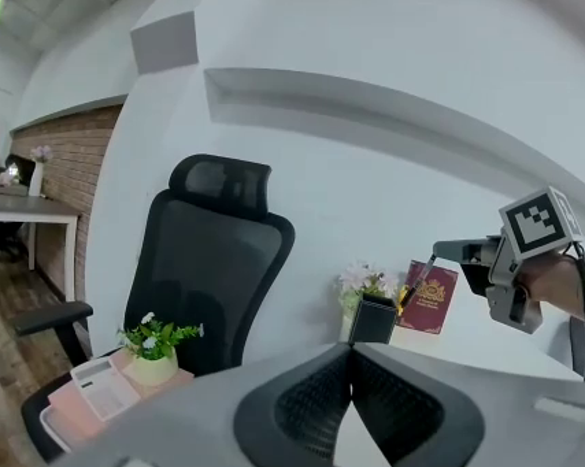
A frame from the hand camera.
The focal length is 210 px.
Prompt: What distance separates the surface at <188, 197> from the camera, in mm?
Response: 664

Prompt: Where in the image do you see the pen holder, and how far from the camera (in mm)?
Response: <373, 319>, 384 mm

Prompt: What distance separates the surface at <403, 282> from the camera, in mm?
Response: 629

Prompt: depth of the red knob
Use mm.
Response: not in this picture

